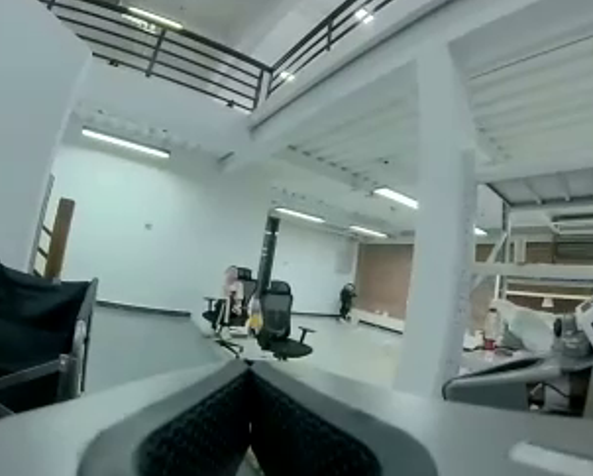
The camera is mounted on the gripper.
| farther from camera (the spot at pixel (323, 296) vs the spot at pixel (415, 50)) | The spot at pixel (323, 296). |
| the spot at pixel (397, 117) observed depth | 2.78 m. |
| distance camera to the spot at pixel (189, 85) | 3.14 m. |
